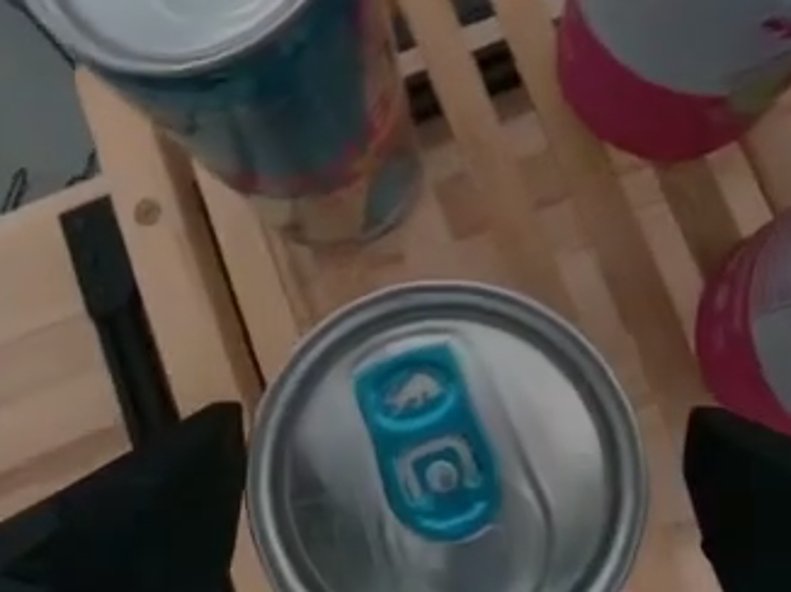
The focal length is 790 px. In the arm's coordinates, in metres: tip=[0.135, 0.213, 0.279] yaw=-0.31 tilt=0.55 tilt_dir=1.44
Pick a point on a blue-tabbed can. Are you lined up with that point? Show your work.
Blue-tabbed can: pixel (447, 479)
Where the gripper would land: (482, 450)
Gap right in the picture ≈ -0.004 m
Gap up in the picture ≈ -0.003 m
Picture right, in the arm's axes = (cos(yaw), sin(yaw)) = (cos(-0.31), sin(-0.31)) = (0.952, -0.305)
Picture up, in the arm's axes = (-sin(yaw), cos(yaw)) = (0.305, 0.952)
Move = gap right × picture right + gap up × picture up = -0.004 × (0.952, -0.305) + (-0.003) × (0.305, 0.952) = (-0.005, -0.002) m
Target = tip + move = (0.135, 0.213) + (-0.005, -0.002) = (0.130, 0.211) m
Distance to move = √((-0.005)² + (-0.002)²) = 0.005 m
Lined up (within 0.02 m)? 0.005 < 0.02, so yes
